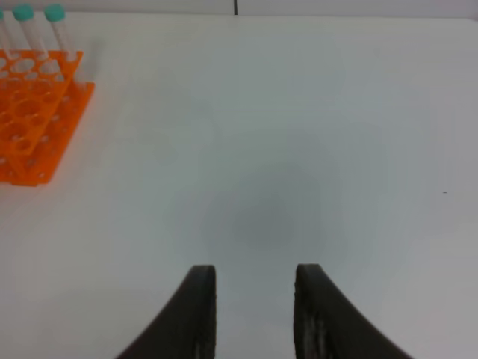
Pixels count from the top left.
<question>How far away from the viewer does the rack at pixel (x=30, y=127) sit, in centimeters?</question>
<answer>42.9</answer>
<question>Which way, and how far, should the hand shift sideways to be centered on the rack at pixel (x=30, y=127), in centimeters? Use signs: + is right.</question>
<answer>-19.9</answer>
